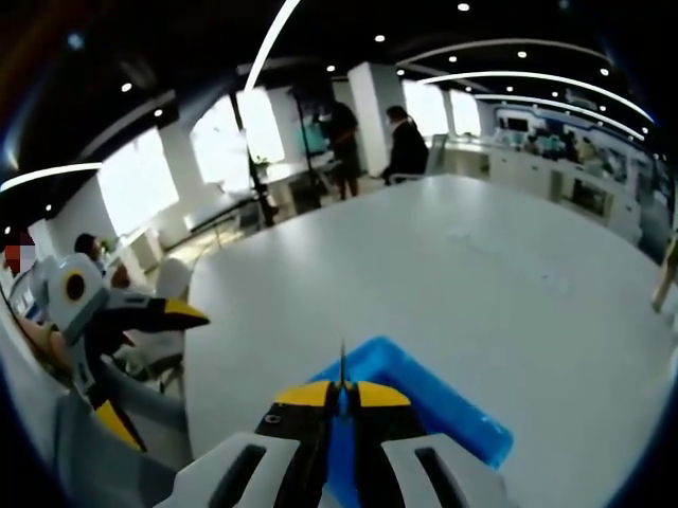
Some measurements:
Is the gap between the camera and pixel (516,262) smaller than 20in? Return a boolean.
true
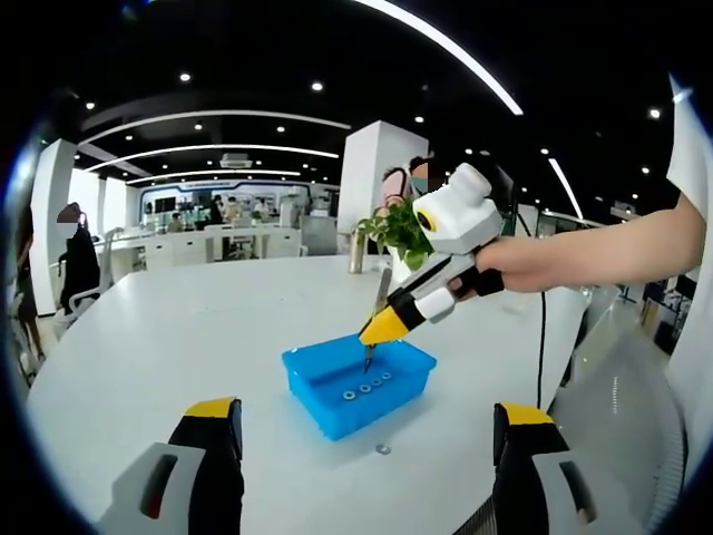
Is the gap between the camera and pixel (206,226) smaller than 270in? Return a boolean.
true
